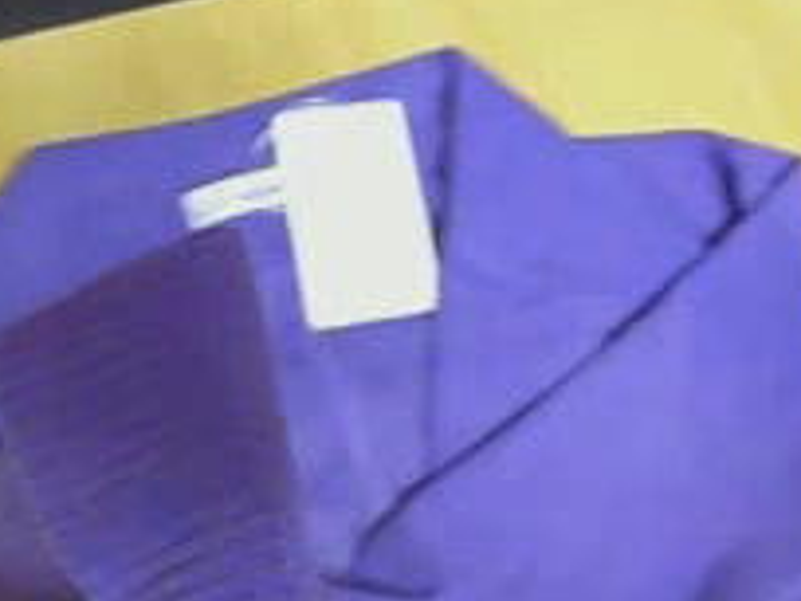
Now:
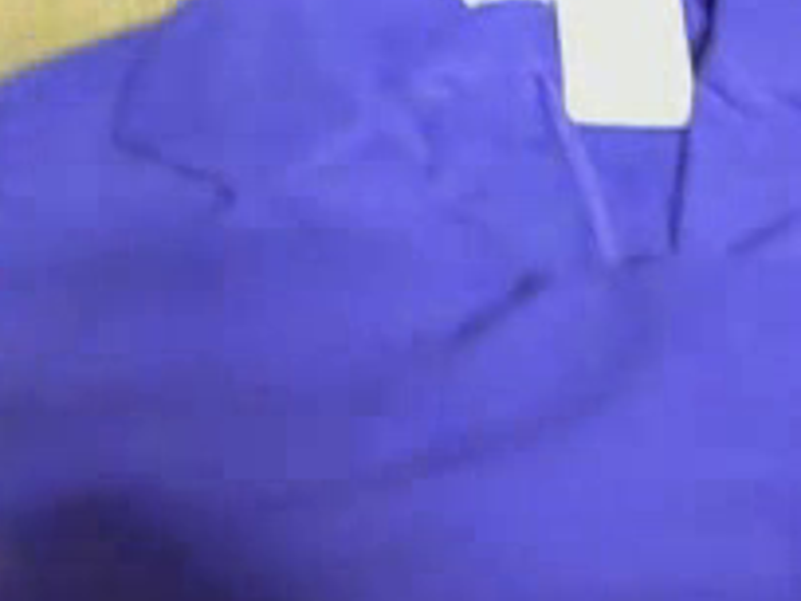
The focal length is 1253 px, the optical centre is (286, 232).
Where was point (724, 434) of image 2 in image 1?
out of view
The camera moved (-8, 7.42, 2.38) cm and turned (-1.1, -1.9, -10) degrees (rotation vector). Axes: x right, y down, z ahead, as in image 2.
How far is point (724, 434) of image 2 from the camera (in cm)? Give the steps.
In image 1: out of view, so can't triangulate
Depth: about 36.9 cm
